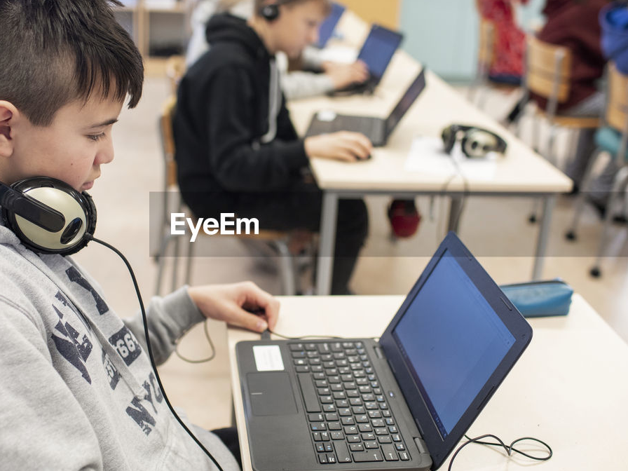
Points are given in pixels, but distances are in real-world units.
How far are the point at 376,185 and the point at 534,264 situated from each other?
1.75 ft

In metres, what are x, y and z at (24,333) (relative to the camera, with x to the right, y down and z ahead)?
(-0.26, 0.09, 0.65)

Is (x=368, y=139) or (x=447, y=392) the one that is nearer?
(x=447, y=392)

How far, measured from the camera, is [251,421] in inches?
34.3

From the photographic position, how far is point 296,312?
114 cm

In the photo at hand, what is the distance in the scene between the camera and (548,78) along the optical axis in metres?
3.25

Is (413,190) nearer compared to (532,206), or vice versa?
(413,190)

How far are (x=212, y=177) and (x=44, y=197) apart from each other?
129cm

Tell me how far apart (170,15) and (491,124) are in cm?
386

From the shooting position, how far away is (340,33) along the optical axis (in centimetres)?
392

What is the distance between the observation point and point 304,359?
38.9 inches

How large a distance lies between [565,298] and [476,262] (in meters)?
0.34

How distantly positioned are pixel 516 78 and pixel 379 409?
11.4 feet

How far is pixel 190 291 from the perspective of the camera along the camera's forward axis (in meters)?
1.11

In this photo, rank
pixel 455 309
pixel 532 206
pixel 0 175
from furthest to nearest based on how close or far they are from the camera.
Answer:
pixel 532 206 > pixel 455 309 > pixel 0 175

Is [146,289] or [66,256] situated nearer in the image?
[66,256]

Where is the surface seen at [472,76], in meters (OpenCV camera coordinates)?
(1.25, -1.25, 5.71)

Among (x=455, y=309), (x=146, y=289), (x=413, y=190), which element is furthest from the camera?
(x=146, y=289)

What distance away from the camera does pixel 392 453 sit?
82cm

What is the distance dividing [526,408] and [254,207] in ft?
3.95

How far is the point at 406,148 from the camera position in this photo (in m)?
1.98

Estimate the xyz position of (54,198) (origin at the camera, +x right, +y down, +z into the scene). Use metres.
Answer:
(-0.27, -0.04, 0.75)

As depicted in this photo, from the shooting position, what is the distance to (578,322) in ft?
3.71
